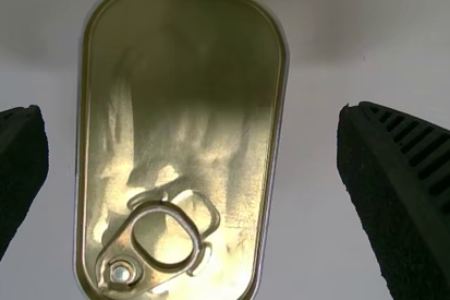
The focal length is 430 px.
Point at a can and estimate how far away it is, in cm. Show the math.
Position in the image: (184, 73)
Opposite edges: (78, 143), (273, 165)
Size in the image = √((273 − 78)² + (165 − 143)²) = 196 px
Actual size ≈ 5.6 cm
Depth = focal length × actual size ÷ size in the image = 430 × 5.6 ÷ 196 = 12.3 cm
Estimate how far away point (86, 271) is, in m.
0.13
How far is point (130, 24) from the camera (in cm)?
11.4
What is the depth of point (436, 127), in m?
0.10
